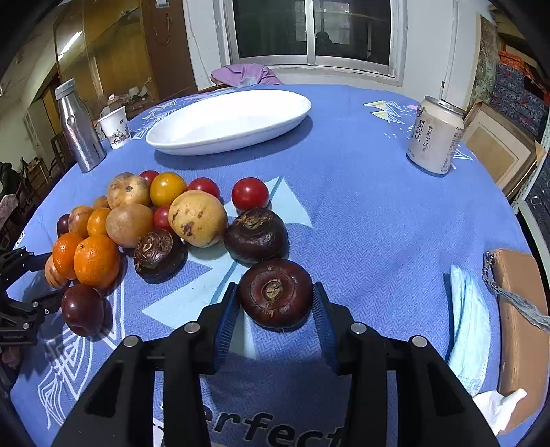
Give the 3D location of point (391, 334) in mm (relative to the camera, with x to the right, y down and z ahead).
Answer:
(70, 61, 105)

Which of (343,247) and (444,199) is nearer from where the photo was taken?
(343,247)

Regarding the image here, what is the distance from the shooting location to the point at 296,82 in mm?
1095

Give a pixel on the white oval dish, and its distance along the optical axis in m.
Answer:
(227,120), 0.320 m

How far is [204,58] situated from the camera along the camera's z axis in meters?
1.015

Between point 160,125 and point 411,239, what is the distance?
0.390 meters

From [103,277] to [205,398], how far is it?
0.117 m

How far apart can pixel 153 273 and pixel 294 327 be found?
0.333 feet

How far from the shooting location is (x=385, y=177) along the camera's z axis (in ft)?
0.666

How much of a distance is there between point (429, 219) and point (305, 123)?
9.00 inches

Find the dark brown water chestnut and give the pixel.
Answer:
(276, 297)

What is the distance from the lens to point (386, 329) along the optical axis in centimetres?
10.7

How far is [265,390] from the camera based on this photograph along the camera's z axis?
0.299ft

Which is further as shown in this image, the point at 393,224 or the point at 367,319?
the point at 393,224

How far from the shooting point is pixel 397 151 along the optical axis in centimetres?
24.2

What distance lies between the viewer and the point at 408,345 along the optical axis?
6.1cm

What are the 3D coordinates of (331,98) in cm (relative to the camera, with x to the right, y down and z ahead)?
(12.2, -30.0, 38.7)

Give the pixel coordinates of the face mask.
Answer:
(468, 323)

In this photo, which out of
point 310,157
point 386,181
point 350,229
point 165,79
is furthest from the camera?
point 165,79

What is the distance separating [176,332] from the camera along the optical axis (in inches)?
2.77
